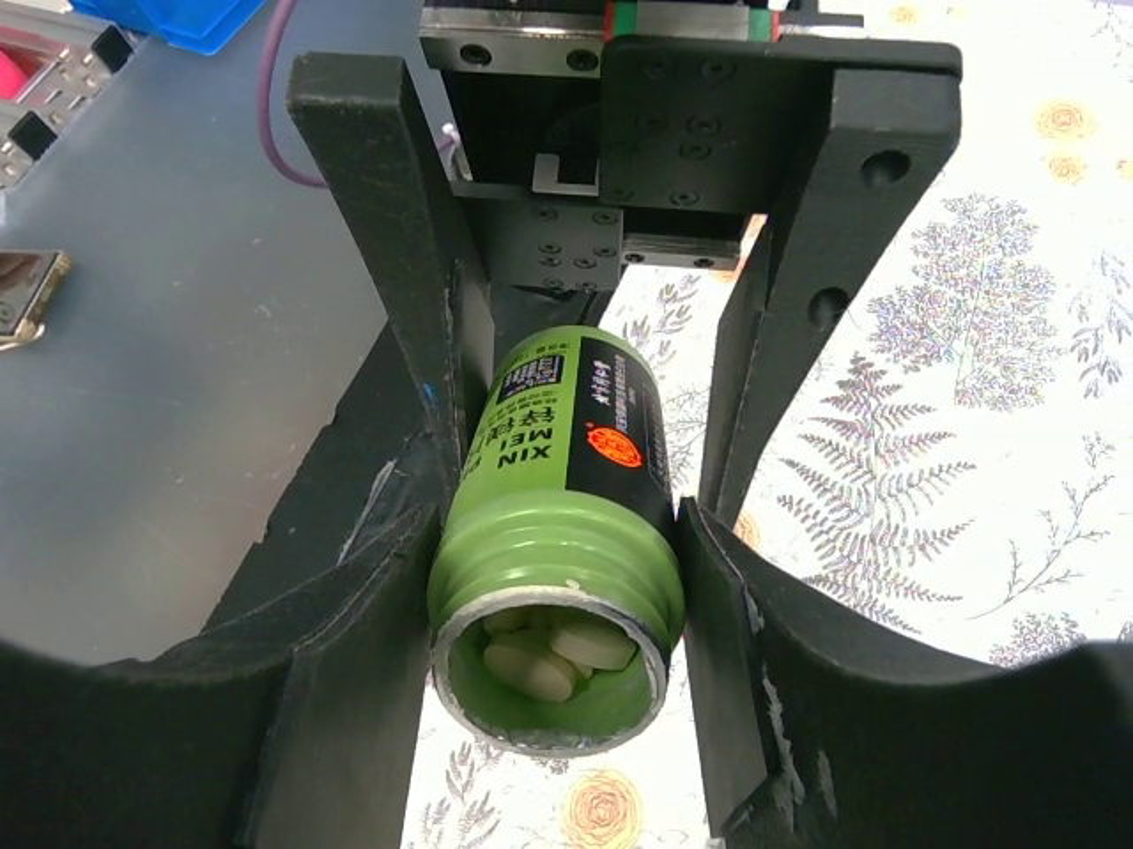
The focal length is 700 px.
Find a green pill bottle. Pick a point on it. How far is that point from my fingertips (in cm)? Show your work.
Where the fingertips would meet: pixel (560, 521), depth ≈ 14.9 cm
Green pill bottle: pixel (556, 561), depth ≈ 11.2 cm
Forward = object depth − fingertip depth = 11.2 − 14.9 = -3.7 cm
Right of the fingertips ≈ 0.0 cm
Down from the fingertips ≈ 0.2 cm
Distance = √(forward² + right² + down²) = √((-3.7)² + 0.0² + 0.2²) = 3.7 cm
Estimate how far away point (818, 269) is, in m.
0.14
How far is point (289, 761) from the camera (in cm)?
6.7
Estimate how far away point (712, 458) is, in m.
0.18
